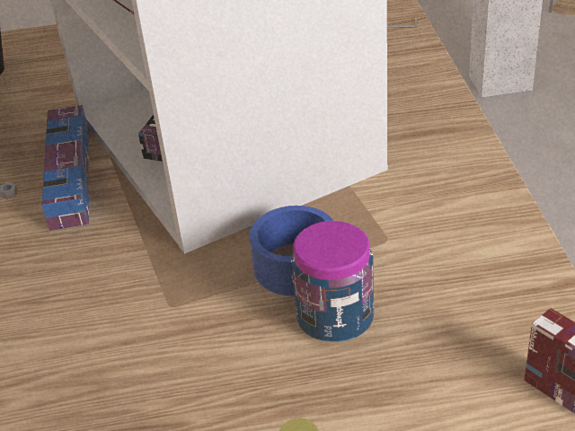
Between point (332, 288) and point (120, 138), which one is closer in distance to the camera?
point (332, 288)

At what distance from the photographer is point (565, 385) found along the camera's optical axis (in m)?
0.803

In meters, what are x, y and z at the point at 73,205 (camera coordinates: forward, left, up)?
(1.054, 0.248, 0.012)

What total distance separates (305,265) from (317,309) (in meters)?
0.050

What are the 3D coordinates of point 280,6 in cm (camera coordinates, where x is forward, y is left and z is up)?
(91.2, 0.7, 20.9)

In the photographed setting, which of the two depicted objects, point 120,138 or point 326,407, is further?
point 120,138

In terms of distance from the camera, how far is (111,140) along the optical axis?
46.71 inches

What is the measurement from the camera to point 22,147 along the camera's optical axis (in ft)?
3.985

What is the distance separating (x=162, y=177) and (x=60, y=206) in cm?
13.0

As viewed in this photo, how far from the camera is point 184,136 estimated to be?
93.7 centimetres

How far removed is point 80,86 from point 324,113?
0.388 m

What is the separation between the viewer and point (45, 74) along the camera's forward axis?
53.84 inches

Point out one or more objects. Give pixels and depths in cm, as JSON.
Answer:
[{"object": "nut", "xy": [8, 190], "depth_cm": 112.3}, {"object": "jar", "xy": [333, 281], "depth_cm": 84.7}]

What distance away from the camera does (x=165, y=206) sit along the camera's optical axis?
42.08 inches

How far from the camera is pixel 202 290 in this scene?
0.972 metres

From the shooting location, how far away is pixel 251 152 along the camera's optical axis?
99.2 cm

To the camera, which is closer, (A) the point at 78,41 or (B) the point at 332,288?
(B) the point at 332,288

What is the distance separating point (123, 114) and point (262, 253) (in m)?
0.397
